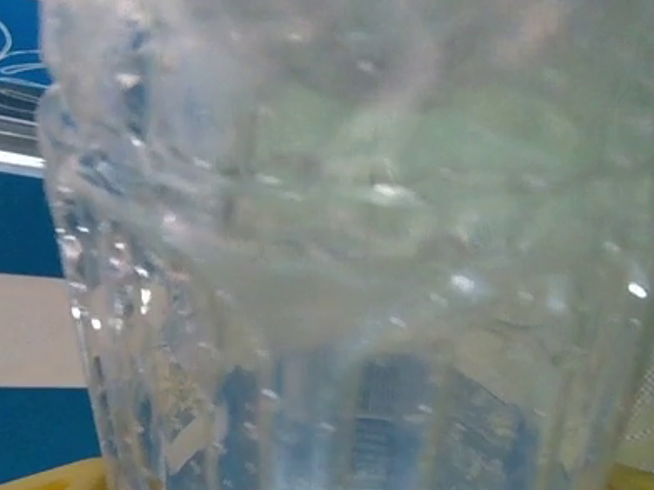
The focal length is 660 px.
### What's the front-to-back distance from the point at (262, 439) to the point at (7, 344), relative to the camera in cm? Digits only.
55.8

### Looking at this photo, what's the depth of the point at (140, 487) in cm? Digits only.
7.6

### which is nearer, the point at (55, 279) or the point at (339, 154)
point at (339, 154)

